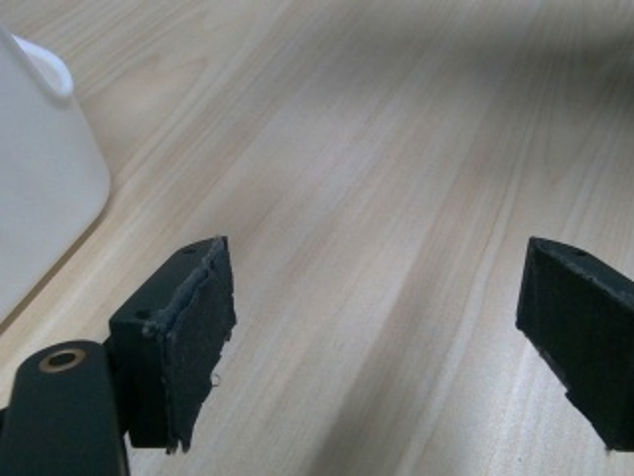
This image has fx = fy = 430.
Measured from the camera, the spot at pixel (438, 300) is one hundred fifty-one millimetres away.
Looking at the spot at pixel (232, 159) and the spot at pixel (74, 157), the one further back is the spot at pixel (232, 159).
The distance between the lens and the spot at pixel (20, 240) is one hundred thirty millimetres.
